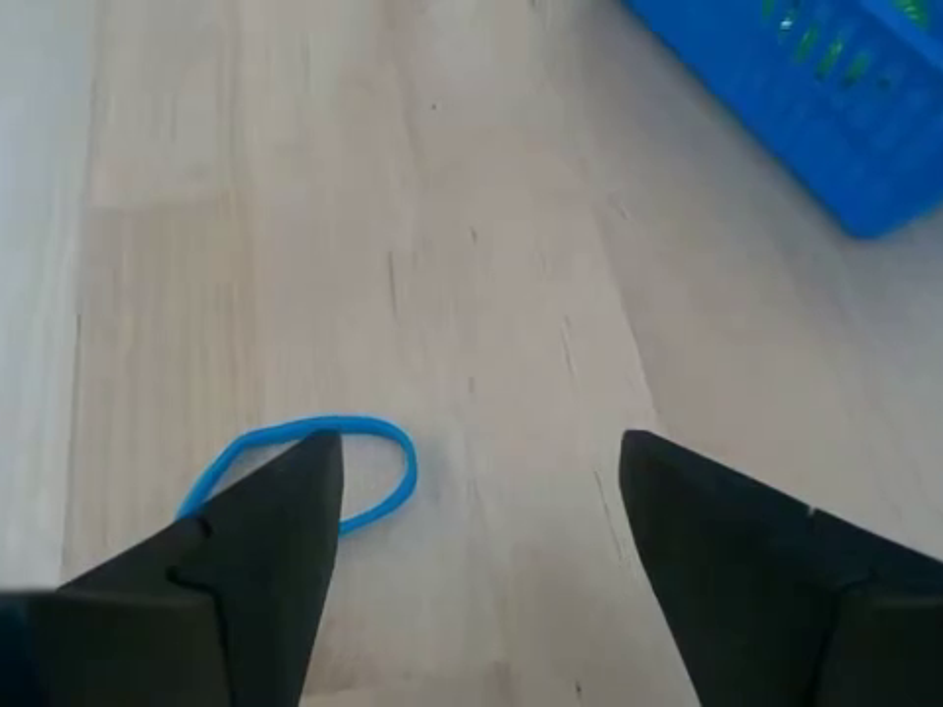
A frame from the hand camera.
the blue basket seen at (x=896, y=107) distance (gripper tips) ... 11.7 centimetres
